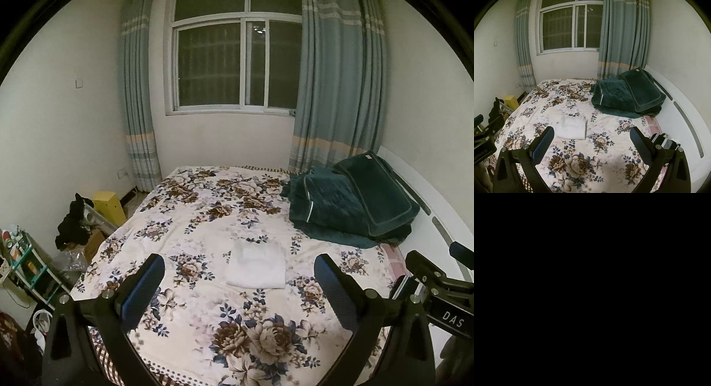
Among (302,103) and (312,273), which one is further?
(302,103)

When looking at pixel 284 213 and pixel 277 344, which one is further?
pixel 284 213

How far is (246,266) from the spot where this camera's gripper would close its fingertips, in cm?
73.2

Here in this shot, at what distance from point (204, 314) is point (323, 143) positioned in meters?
1.637

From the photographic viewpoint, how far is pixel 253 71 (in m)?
1.466

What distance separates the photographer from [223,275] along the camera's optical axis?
0.766 meters

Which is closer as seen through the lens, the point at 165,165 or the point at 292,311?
the point at 292,311

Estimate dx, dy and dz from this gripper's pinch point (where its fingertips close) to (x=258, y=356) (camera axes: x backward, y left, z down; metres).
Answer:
(-0.339, -0.071, 0.517)

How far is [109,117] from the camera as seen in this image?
148.1 cm

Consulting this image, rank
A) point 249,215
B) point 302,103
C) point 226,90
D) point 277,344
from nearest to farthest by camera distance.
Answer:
point 277,344 < point 249,215 < point 302,103 < point 226,90

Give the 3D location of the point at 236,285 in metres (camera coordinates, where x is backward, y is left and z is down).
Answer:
(-0.725, 0.012, 0.366)

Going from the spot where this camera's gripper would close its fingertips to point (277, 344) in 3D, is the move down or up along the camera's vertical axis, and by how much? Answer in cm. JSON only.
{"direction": "down", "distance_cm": 49.5}

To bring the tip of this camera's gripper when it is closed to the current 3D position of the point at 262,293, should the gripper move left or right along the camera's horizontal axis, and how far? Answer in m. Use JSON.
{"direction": "right", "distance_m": 0.098}

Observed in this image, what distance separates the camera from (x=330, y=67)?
1.121m

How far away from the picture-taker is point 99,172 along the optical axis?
1530mm

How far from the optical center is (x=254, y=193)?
1294 millimetres

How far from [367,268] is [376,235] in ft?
0.651

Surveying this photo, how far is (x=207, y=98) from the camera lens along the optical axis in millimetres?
1727

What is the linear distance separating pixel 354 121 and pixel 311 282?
143.2cm

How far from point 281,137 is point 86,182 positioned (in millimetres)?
2059

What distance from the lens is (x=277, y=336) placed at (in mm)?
532

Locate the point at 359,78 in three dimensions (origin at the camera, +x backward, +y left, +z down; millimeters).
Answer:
(-1053, -1061, -1080)

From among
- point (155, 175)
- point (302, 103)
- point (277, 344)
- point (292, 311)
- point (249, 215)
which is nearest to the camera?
point (277, 344)

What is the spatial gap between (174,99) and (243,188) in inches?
53.29

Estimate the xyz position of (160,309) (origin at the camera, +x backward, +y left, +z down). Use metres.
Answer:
(-0.598, 0.321, 0.445)

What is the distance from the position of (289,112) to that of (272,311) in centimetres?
161.1

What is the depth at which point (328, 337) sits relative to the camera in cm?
49.9
